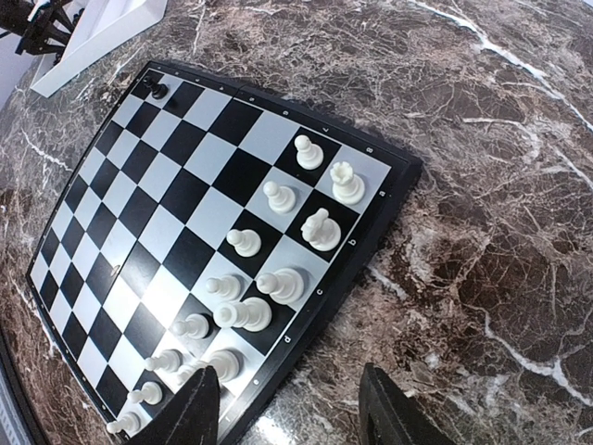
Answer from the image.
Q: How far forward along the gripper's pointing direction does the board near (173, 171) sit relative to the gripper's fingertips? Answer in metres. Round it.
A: 0.15 metres
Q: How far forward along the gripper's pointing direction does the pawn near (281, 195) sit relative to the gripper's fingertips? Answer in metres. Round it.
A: 0.11 metres
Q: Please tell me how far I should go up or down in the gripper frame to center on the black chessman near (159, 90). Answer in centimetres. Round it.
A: Up by 9 centimetres
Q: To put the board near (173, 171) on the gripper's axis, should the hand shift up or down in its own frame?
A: Up
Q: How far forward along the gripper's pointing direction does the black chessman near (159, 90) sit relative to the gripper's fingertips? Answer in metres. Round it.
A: 0.21 metres
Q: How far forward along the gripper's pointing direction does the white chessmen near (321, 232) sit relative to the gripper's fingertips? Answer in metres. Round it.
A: 0.08 metres
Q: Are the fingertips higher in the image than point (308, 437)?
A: Yes
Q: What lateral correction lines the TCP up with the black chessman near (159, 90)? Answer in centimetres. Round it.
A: Left by 11 centimetres
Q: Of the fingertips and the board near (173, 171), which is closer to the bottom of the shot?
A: The fingertips
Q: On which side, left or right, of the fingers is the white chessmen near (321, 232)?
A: Right
